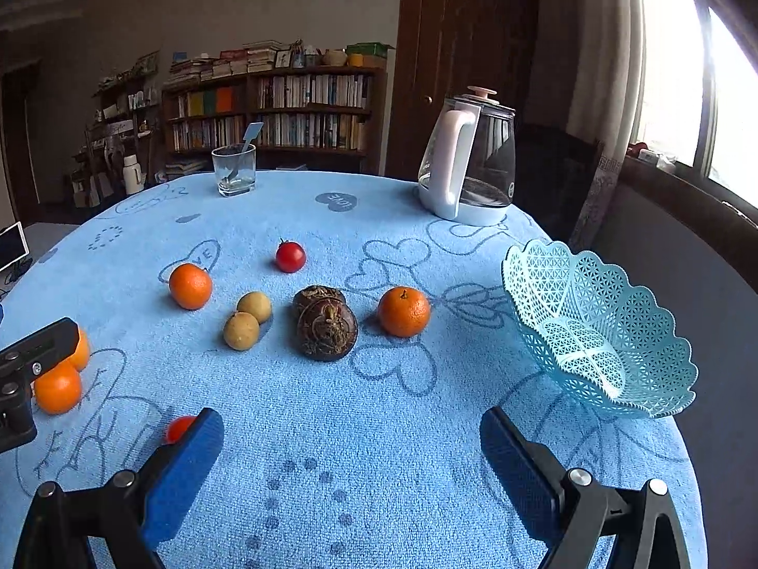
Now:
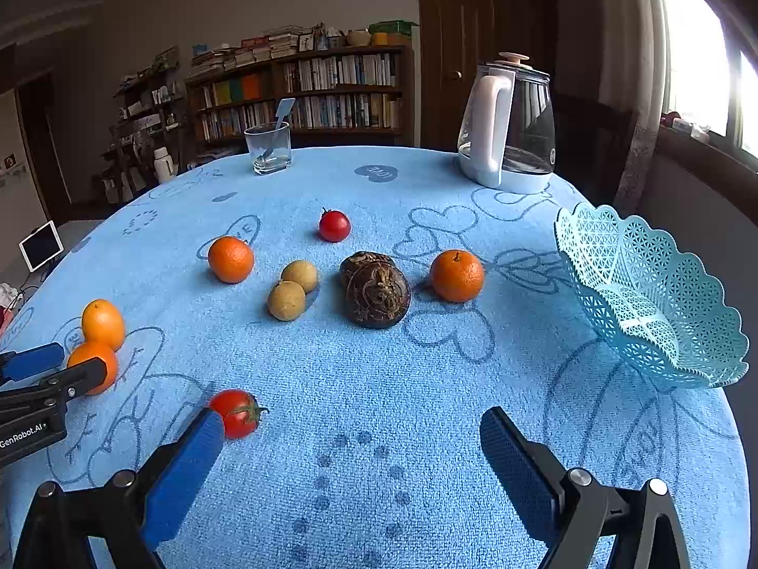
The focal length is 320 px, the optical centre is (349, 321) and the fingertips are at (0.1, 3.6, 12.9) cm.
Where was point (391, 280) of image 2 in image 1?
[339, 316]
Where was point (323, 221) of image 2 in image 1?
[280, 252]
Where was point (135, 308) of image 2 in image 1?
[98, 328]
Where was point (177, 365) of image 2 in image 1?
[138, 389]
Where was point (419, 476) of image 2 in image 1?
[361, 500]
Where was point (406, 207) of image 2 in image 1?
[362, 239]
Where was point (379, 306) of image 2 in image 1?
[327, 340]
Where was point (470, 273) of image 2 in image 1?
[416, 310]
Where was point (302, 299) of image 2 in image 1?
[255, 330]
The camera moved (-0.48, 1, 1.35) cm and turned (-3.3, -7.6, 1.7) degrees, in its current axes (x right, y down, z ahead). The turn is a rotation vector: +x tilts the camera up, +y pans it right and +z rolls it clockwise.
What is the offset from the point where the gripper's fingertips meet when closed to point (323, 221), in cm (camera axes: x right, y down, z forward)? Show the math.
Same point in image 1: (280, 252)
Lens distortion: too large to triangulate
Depth ≈ 28.0 cm
Right of the camera ≈ -2.3 cm
Down from the camera ≈ -9.1 cm
Offset = (right, down, depth) - fingertips = (-2.3, -9.1, 28.0) - (0.1, 3.6, 12.9) = (-2.4, -12.7, 15.1) cm
Between the fingers? no
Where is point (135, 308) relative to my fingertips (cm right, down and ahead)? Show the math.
Same point in image 1: (98, 328)
Lens distortion: too large to triangulate
Depth ≈ 23.5 cm
Right of the camera ≈ -18.8 cm
Down from the camera ≈ -1.1 cm
Offset = (right, down, depth) - fingertips = (-18.8, -1.1, 23.5) - (0.1, 3.6, 12.9) = (-18.9, -4.7, 10.6) cm
Between the fingers? no
